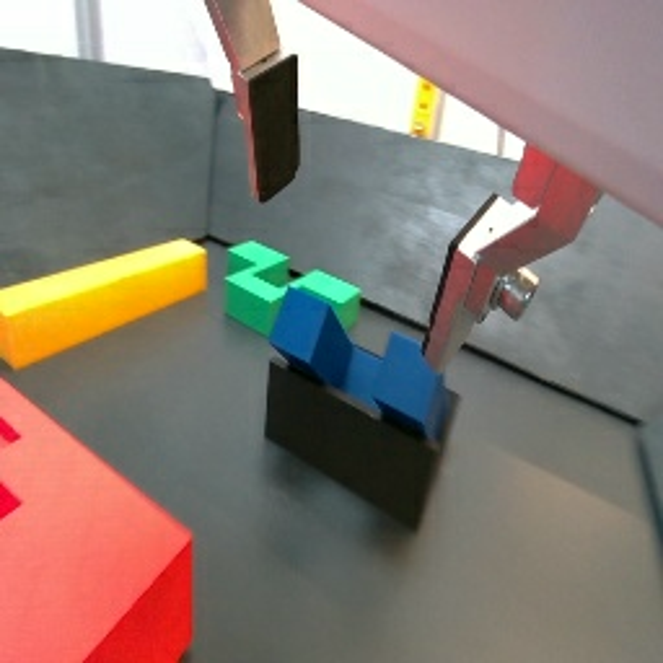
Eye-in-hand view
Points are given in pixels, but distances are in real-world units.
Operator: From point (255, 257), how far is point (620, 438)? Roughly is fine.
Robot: 39 cm.
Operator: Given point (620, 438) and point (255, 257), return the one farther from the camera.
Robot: Point (255, 257).
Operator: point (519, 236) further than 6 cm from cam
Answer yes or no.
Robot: Yes.
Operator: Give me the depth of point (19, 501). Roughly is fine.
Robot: 16 cm.
